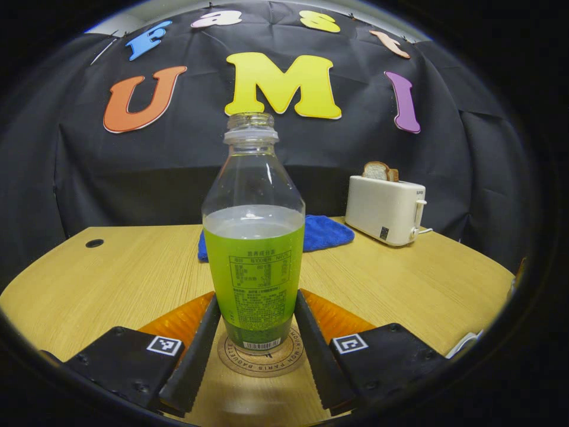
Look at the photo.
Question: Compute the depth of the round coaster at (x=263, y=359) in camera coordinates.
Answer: Roughly 0.118m from the viewpoint.

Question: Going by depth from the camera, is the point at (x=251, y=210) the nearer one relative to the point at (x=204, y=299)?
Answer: Yes

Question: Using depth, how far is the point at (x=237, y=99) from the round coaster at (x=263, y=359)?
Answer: My estimate is 0.591m.

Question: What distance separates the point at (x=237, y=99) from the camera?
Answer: Around 0.420m.

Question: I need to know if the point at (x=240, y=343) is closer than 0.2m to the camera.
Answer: Yes

